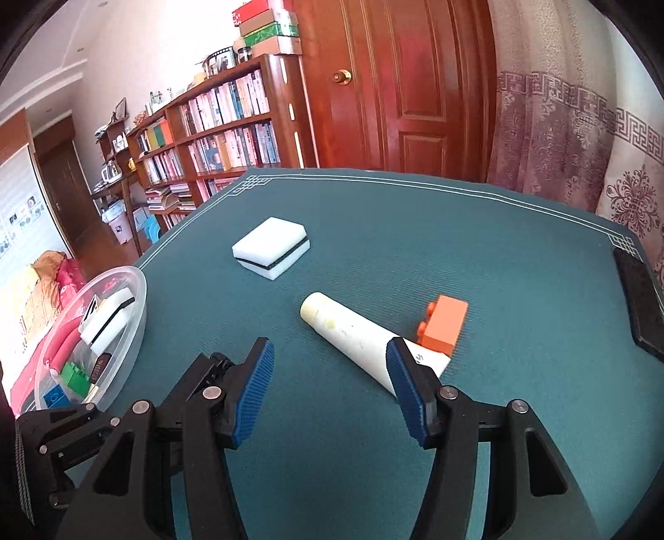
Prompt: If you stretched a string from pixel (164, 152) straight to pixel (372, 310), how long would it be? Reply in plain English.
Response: That's roughly 190.4 cm.

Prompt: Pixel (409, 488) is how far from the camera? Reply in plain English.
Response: The depth is 9.4 cm.

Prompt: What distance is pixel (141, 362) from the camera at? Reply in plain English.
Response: Approximately 17.8 cm.

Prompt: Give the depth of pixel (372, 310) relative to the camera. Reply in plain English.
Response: 18.7 cm.

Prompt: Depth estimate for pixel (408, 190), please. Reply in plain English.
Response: That's 32.3 cm.

